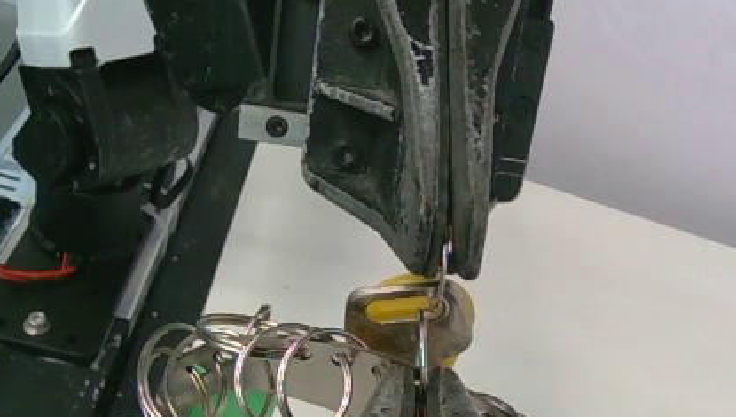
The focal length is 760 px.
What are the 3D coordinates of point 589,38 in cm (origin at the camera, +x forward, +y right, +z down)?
(73.4, 21.3, -16.1)

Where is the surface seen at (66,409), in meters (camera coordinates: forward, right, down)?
(0.428, -0.167, 0.112)

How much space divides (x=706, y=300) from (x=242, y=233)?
1.422ft

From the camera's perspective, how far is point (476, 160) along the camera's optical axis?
0.143 meters

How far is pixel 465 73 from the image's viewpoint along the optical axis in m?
0.152

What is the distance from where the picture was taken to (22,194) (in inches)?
21.28

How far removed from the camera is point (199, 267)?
0.547 meters

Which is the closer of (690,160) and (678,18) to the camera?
(678,18)

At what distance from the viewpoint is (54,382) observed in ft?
1.435

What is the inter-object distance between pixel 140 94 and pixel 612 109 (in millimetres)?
511

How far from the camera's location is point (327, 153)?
0.192 metres

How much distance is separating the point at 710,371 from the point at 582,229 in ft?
0.582

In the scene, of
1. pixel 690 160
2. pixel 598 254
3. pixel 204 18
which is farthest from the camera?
pixel 690 160

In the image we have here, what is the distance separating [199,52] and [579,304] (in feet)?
1.407

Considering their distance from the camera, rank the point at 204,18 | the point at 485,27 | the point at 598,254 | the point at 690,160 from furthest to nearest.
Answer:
the point at 690,160
the point at 598,254
the point at 204,18
the point at 485,27

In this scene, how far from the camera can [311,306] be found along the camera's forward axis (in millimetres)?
542

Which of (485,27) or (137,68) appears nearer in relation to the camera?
(485,27)

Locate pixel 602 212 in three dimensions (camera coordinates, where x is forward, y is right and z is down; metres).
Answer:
(0.753, 0.236, 0.004)

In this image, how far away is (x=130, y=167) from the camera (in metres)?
0.434

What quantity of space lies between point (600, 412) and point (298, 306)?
236 mm

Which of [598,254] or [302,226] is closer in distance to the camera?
[302,226]

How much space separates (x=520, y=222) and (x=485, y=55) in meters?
0.553

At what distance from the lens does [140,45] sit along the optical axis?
1.386 ft
